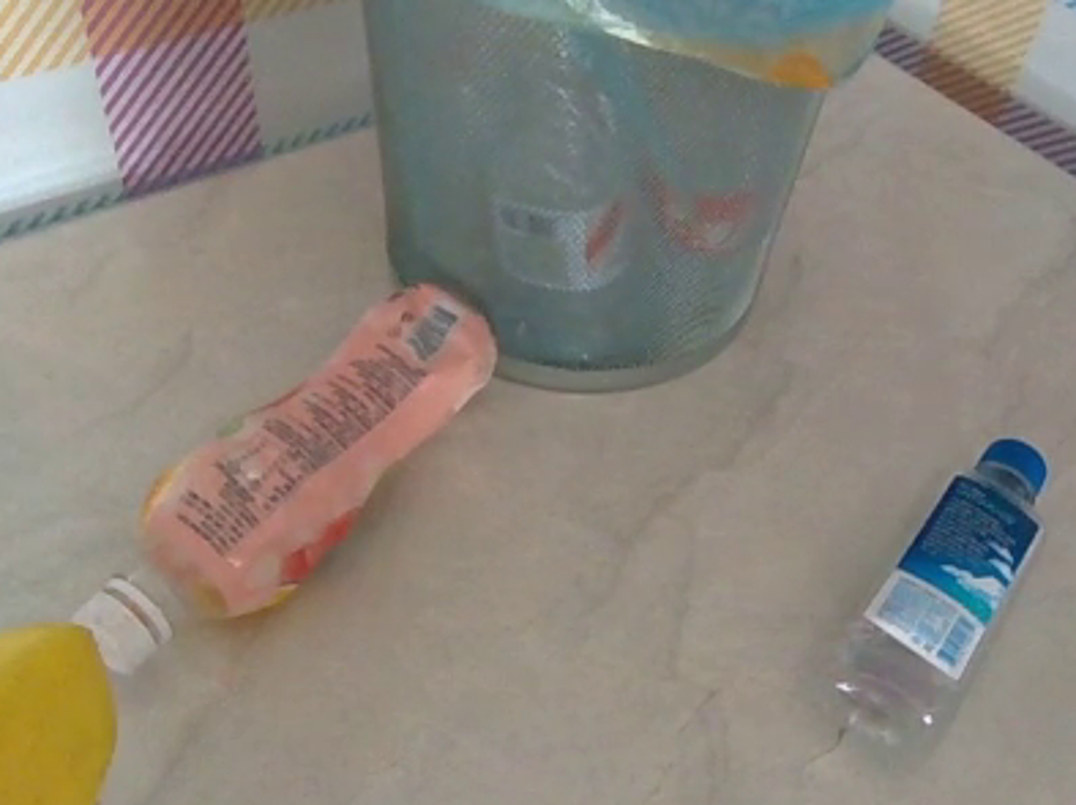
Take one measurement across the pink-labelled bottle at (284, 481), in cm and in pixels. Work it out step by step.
Physical span ≈ 6.3 cm
Opposite edges: (232, 429), (342, 539)
Span in pixels = √((342 - 232)² + (539 - 429)²) = 156 px
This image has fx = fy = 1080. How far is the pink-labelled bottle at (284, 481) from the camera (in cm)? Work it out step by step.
Depth = focal length × physical span / span in pixels = 1080 × 6.3 / 156 = 43.6 cm
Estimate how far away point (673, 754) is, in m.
0.417
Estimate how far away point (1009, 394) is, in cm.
59.2
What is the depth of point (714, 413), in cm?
55.4
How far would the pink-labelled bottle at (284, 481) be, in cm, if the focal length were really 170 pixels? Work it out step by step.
Depth = focal length × physical span / span in pixels = 170 × 6.3 / 156 = 6.9 cm
